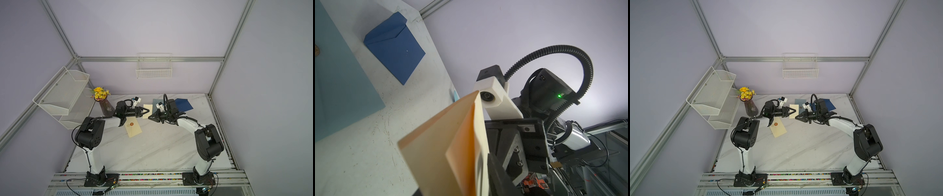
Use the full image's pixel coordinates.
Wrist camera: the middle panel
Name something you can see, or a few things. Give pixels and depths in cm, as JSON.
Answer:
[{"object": "pale blue sheet", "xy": [340, 67], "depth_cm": 17.8}]

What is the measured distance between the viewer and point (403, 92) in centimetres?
28.5

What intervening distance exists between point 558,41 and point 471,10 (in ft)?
1.613

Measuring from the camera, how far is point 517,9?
0.566 m

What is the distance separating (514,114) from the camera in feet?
0.521

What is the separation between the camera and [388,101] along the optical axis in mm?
238

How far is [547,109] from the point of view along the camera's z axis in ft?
0.649

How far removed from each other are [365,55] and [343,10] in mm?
85

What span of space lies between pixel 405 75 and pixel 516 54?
57.9 centimetres

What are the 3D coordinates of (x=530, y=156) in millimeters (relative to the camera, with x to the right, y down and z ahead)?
(88, 80, 156)

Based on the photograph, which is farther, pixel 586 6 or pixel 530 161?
pixel 586 6

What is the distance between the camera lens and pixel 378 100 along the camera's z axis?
219 millimetres

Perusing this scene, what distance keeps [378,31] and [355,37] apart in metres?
0.064

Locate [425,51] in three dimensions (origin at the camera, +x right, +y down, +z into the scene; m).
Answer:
(-0.187, -0.178, 0.470)

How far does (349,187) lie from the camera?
14.5 centimetres

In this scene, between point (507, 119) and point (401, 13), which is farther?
point (401, 13)

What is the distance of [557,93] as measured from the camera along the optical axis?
0.592 feet
